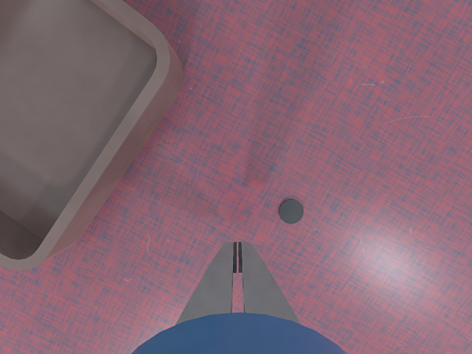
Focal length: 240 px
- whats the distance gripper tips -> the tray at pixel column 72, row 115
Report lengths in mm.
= 155
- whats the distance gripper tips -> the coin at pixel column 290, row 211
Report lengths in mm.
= 51
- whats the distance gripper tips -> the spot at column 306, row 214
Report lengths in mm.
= 62
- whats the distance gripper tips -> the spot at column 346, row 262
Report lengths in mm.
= 94
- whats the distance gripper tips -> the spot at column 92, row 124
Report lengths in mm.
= 140
